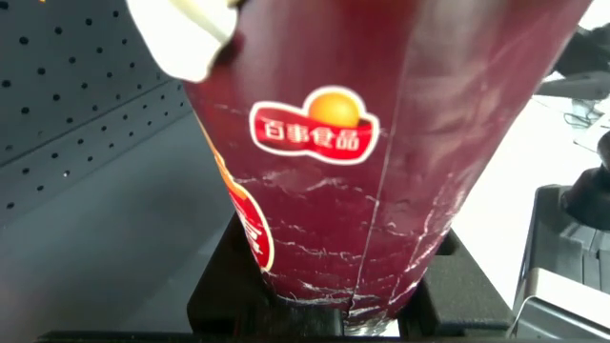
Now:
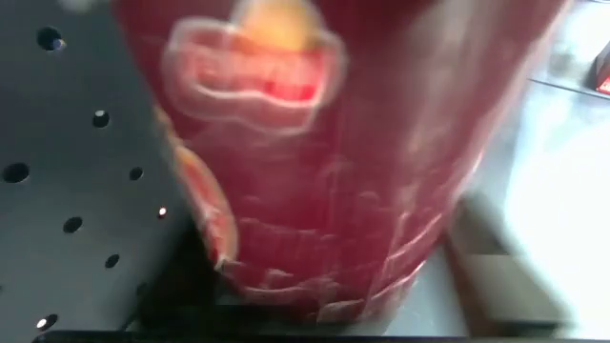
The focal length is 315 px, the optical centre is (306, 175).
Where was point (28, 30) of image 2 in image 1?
out of view
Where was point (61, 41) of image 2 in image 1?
out of view
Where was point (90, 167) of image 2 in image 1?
[112, 40]
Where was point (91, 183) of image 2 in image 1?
[112, 47]
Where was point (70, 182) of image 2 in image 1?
[105, 43]
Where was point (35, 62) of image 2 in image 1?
out of view
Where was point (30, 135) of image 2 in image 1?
[97, 20]
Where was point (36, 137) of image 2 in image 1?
[99, 21]
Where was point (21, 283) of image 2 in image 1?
[82, 77]
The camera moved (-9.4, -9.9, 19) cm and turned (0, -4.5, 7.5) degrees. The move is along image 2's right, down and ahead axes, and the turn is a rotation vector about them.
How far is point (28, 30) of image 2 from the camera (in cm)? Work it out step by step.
Match in image 1: out of view, so can't triangulate
Estimated depth ≈ 8.1 cm
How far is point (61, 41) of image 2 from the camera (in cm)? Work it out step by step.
Match in image 1: out of view, so can't triangulate
Estimated depth ≈ 8.8 cm
